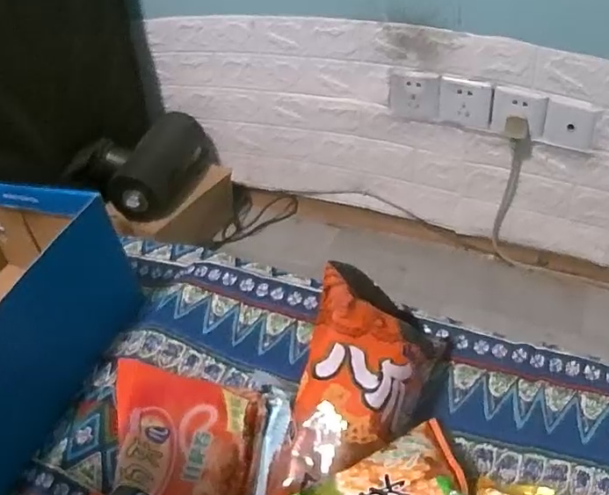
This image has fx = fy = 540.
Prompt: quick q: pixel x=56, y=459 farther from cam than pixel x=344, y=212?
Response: no

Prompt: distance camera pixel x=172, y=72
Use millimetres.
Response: 1052

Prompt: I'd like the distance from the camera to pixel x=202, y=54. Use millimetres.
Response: 994

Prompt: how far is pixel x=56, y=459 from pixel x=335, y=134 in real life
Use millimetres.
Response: 774

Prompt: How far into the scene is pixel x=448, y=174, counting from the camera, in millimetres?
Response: 929

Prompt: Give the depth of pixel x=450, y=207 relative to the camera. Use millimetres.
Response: 968

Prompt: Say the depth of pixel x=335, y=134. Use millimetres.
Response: 984

